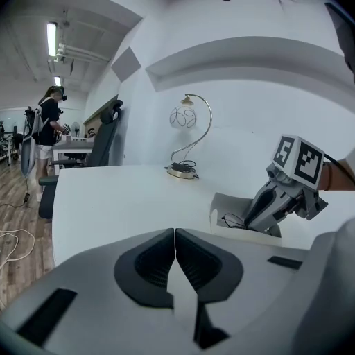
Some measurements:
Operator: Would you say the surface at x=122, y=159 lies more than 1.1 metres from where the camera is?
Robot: No.
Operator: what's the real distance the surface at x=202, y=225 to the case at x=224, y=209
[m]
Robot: Around 0.080 metres, point to point.
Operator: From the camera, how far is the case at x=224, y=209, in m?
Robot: The camera is 0.233 metres from the case at x=224, y=209.
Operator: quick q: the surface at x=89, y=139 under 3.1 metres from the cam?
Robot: Yes.
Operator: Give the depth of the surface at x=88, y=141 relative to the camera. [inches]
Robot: The camera is 58.0 inches from the surface at x=88, y=141.
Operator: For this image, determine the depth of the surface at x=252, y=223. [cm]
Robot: I'd say 17.0 centimetres.
